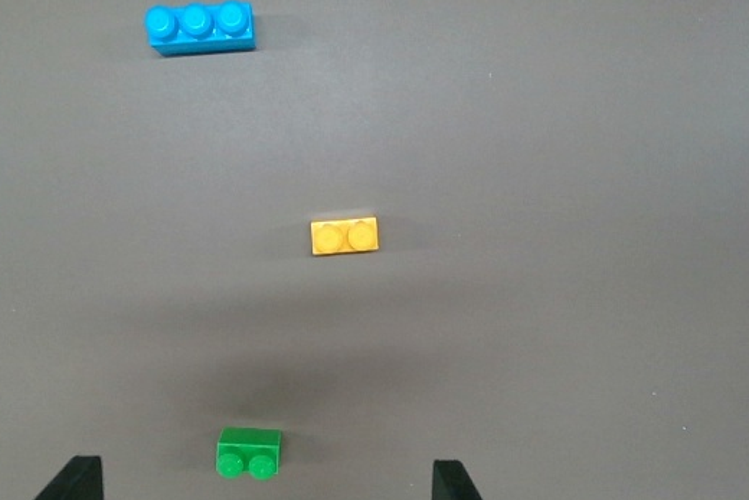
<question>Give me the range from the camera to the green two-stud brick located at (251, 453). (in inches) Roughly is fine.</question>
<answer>The green two-stud brick located at (251, 453) sits about 22 in away.</answer>
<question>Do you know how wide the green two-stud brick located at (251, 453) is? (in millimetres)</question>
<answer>Something like 44 mm.</answer>
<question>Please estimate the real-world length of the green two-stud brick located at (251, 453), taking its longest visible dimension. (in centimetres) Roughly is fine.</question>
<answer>That's around 6 cm.</answer>
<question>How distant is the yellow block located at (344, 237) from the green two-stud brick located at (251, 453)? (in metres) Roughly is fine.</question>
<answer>They're about 0.24 m apart.</answer>
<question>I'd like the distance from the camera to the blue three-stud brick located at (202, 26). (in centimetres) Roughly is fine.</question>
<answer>Its depth is about 49 cm.</answer>
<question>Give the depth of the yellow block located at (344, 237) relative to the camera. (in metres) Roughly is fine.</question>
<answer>Estimated at 0.53 m.</answer>
